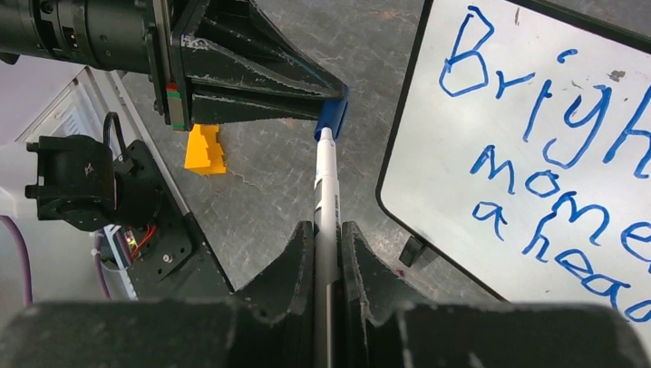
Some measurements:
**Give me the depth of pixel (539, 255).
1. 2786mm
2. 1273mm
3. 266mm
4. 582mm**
3.

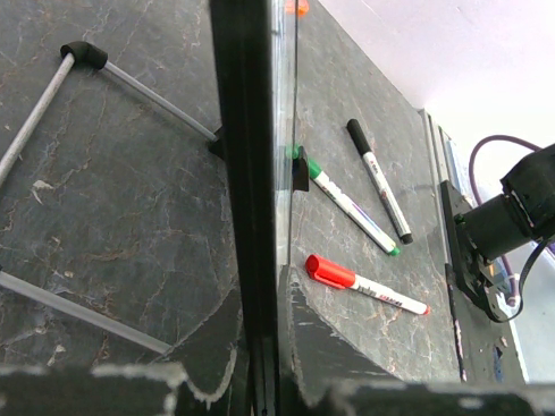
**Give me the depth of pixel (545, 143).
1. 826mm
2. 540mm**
1.

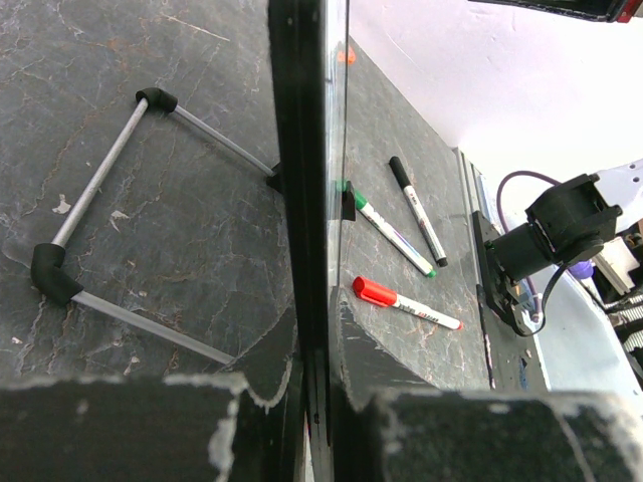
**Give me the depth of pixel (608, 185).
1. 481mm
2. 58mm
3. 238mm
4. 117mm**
1.

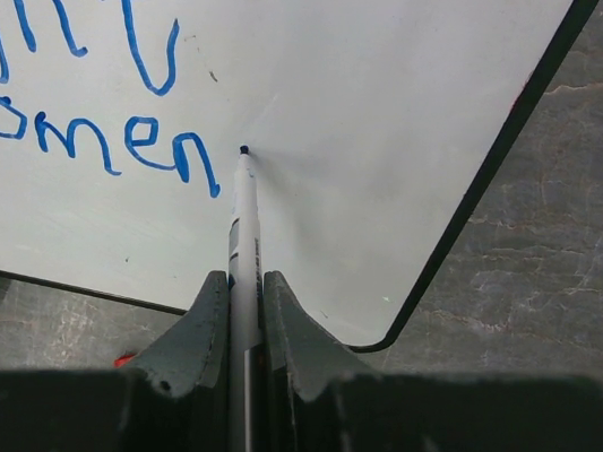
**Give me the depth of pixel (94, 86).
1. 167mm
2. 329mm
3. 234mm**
1.

